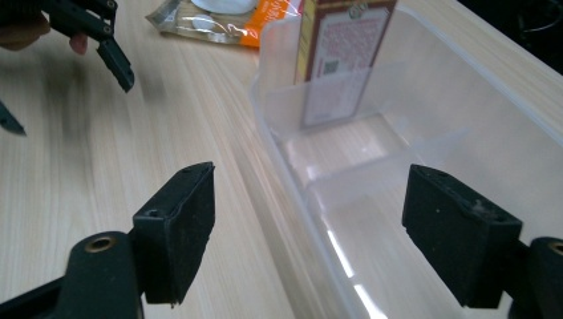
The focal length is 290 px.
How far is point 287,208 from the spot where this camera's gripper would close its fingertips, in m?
0.121

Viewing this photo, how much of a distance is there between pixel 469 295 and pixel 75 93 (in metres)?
0.345

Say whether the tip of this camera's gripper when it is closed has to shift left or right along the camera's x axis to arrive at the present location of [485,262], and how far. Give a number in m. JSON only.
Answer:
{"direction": "right", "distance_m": 0.040}

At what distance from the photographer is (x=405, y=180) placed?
247mm

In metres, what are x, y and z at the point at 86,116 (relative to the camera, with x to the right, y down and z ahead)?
(-0.183, -0.041, 0.270)

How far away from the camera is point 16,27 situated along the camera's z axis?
0.227 metres

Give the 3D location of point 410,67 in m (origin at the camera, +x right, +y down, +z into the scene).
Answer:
(0.112, -0.080, 0.248)

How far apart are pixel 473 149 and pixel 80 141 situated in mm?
326

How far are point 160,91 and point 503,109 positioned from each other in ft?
0.961

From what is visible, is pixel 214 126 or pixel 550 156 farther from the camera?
pixel 214 126

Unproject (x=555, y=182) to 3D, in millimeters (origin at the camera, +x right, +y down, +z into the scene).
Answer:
(170, 14, 177)

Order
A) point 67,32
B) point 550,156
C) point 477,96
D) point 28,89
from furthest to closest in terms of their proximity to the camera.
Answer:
point 28,89 → point 67,32 → point 477,96 → point 550,156

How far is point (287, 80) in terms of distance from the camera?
0.821 feet

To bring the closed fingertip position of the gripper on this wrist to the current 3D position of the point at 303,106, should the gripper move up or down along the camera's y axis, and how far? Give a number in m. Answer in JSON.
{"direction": "up", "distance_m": 0.050}

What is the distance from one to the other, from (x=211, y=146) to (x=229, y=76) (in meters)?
0.095

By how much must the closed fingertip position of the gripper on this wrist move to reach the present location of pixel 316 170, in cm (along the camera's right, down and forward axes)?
(2.2, 0.3, 13.9)

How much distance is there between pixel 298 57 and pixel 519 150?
0.166 meters

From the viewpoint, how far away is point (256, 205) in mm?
229

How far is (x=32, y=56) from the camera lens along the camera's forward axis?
0.311 meters

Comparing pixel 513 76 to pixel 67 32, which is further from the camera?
pixel 513 76

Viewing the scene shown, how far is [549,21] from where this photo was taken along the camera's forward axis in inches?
48.19

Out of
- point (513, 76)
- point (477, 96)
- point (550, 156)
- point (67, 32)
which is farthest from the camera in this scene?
point (513, 76)

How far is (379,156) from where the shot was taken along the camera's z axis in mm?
264

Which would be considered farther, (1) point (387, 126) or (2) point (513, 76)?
(2) point (513, 76)

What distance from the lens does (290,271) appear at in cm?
20.2

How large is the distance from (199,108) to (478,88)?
233 millimetres

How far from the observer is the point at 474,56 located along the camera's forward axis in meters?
0.359
